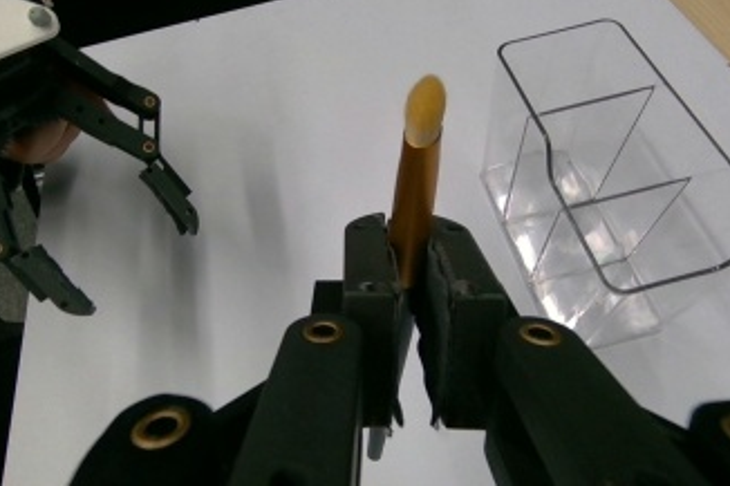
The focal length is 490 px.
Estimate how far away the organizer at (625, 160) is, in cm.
25.4
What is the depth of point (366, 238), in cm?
9.5
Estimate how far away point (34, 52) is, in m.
0.211
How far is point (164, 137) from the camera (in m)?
0.372
